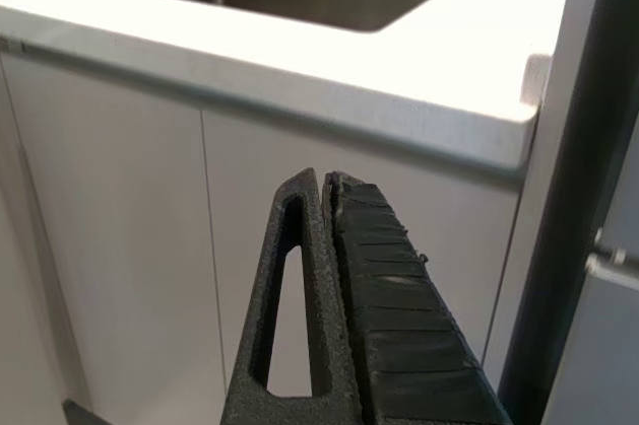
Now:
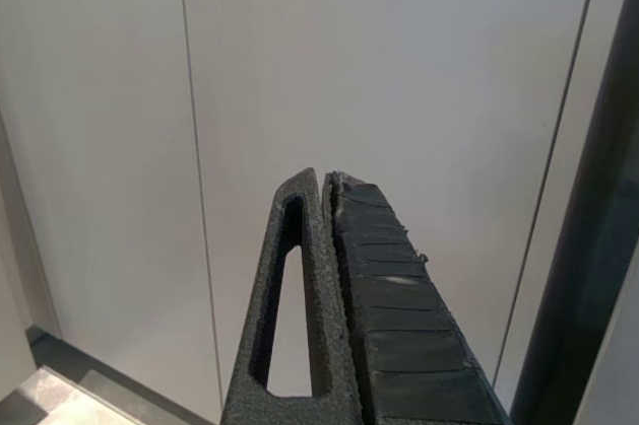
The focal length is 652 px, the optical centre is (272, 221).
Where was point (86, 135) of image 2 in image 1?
[122, 266]
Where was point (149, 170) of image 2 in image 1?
[175, 299]
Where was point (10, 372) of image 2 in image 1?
out of view
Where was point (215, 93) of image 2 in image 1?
[230, 255]
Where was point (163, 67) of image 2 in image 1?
[188, 230]
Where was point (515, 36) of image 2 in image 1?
[455, 255]
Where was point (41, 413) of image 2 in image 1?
out of view
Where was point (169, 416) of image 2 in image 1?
out of view
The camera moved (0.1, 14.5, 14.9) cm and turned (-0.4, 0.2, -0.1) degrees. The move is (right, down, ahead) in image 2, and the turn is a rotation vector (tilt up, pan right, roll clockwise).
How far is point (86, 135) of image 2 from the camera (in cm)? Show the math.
Same point in image 1: (122, 266)
Lens distortion: small
Without the rotation = (122, 266) rotated by (0.4, -0.2, 0.1) degrees = (120, 261)
Disparity in y = 261 - 135 = 126 px
Pixels from centre = 261 - 221 = 40 px
Depth = (focal length * move down - pixels from centre * move ahead) / disparity = (652 * 14.5 - 40 * 14.9) / 126 = (9454 - 596) / 126 = 8858 / 126 = 70.3 cm
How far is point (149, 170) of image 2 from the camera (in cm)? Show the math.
Same point in image 1: (175, 299)
Lens distortion: small
Without the rotation = (175, 299) rotated by (0.4, -0.2, 0.1) degrees = (173, 294)
Disparity in y = 294 - 170 = 124 px
Pixels from centre = 294 - 221 = 73 px
Depth = (focal length * move down - pixels from centre * move ahead) / disparity = (652 * 14.5 - 73 * 14.9) / 124 = (9454 - 1087.7) / 124 = 8366.3 / 124 = 67.5 cm
